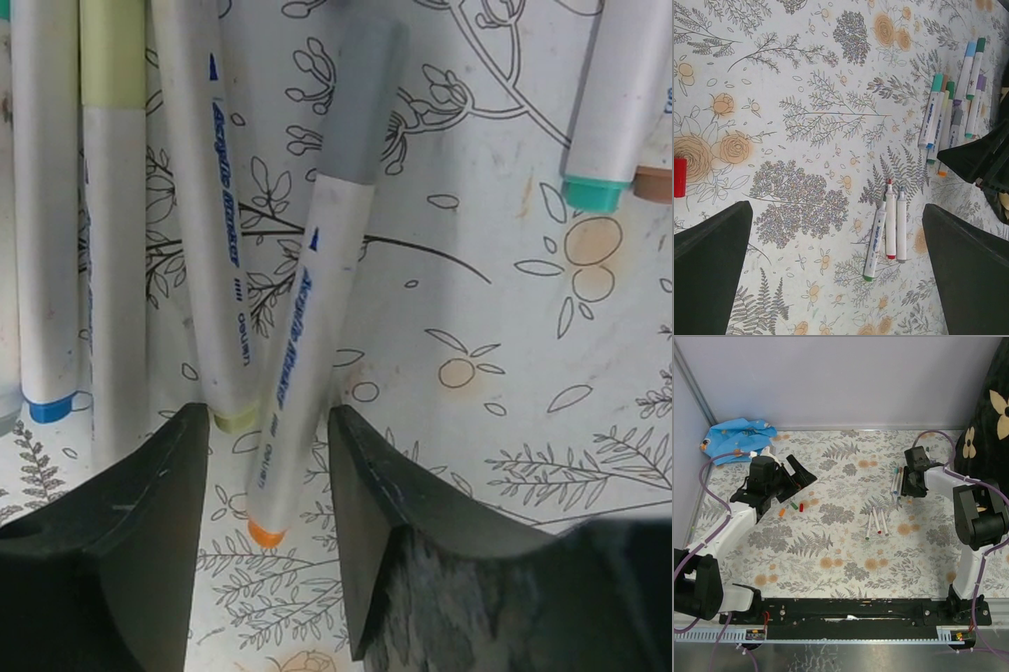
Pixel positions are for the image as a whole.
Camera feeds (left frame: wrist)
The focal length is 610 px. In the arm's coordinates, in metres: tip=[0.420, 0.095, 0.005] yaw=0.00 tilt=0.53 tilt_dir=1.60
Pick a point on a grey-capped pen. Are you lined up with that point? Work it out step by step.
Grey-capped pen: at (308, 321)
Going straight down, the gripper lands at: (268, 417)
Error right in the picture ≈ 0.010 m
Error up in the picture ≈ 0.027 m
Picture right, in the arm's axes = (cos(yaw), sin(yaw)) = (cos(0.00), sin(0.00)) = (1.000, 0.000)
Picture up, in the arm's axes = (-sin(yaw), cos(yaw)) = (0.000, 1.000)
Move = error right × picture right + error up × picture up = 0.010 × (1.000, 0.000) + 0.027 × (0.000, 1.000) = (0.010, 0.027) m
Goal = tip + move = (0.420, 0.095) + (0.010, 0.027) = (0.430, 0.122) m
Distance to move = √(0.010² + 0.027²) = 0.029 m
Lined up (within 0.02 m)? 0.029 ≥ 0.02, so no
